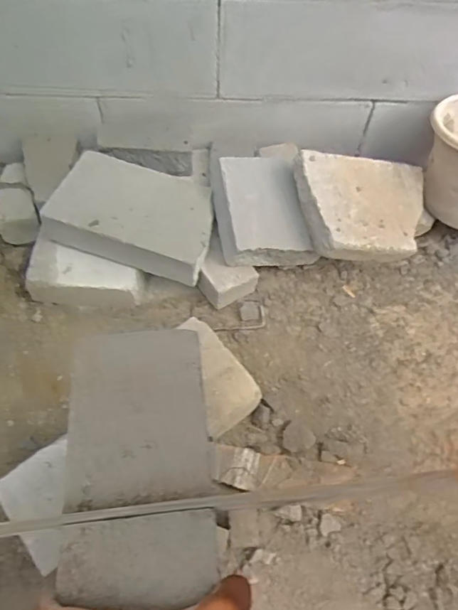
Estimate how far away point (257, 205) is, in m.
0.927
